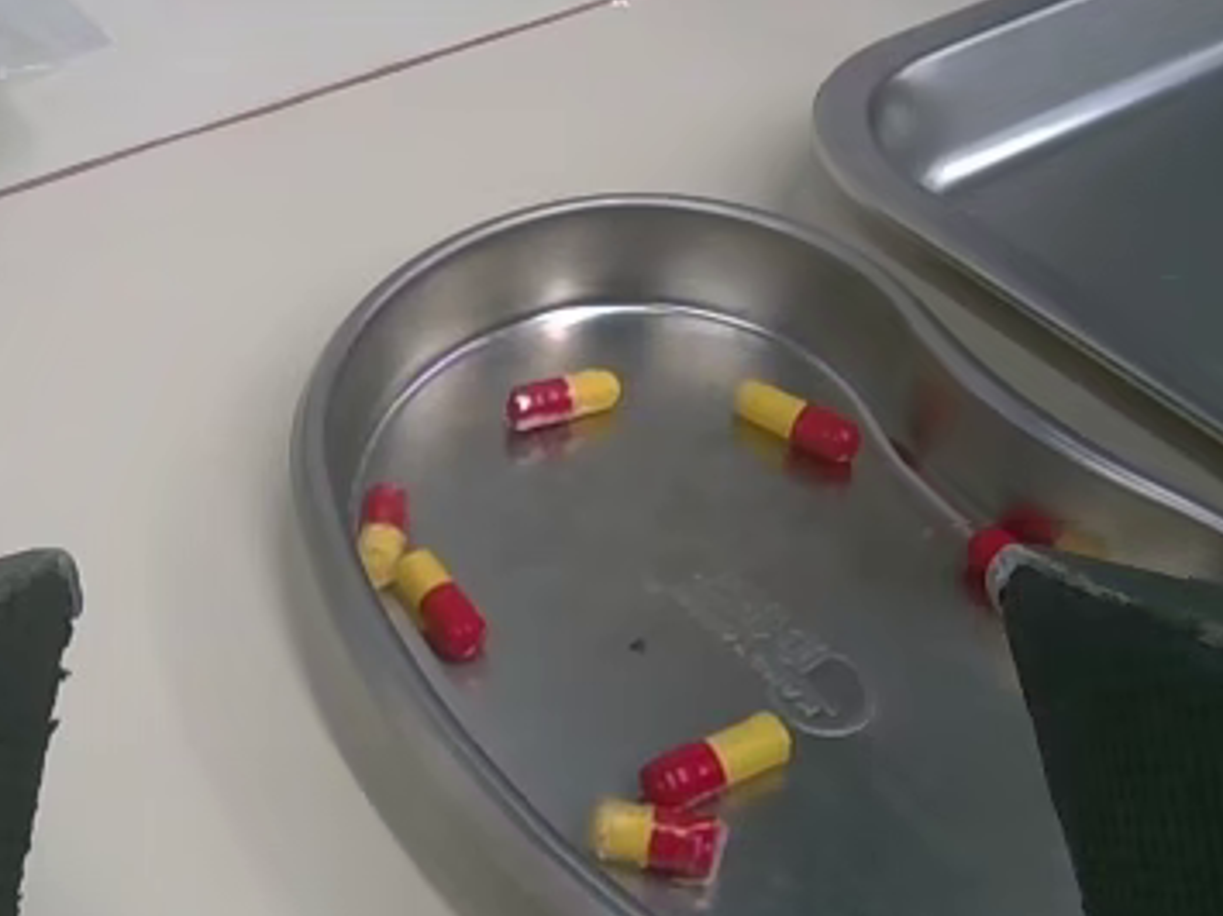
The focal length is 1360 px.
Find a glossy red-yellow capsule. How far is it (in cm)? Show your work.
Location: (742, 752)
Opposite edges: (642, 794), (789, 734)
Size in pixels = sqrt((789 - 642)**2 + (794 - 734)**2) = 159 px
Real size ~ 2.3 cm
Depth = focal length * real size / size in pixels = 1360 * 2.3 / 159 = 19.7 cm
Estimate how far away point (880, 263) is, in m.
0.26
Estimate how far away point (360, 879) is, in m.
0.17
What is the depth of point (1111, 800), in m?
0.09
